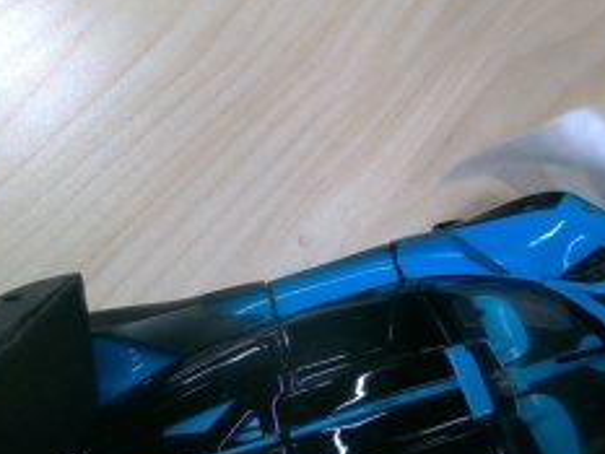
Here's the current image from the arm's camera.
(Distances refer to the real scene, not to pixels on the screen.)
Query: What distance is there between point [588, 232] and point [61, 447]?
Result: 9.9 cm
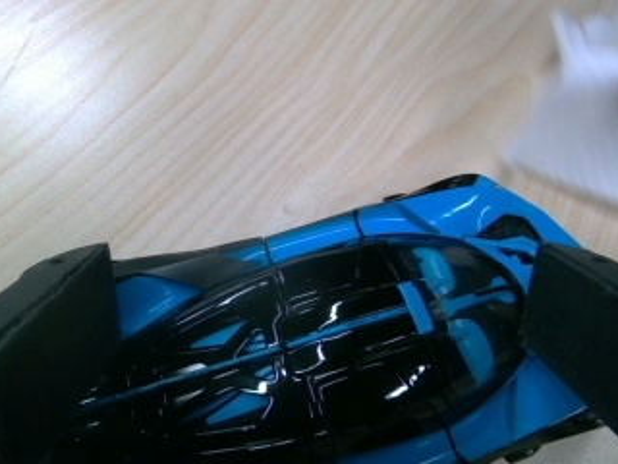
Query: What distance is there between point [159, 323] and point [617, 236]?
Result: 14.4 cm
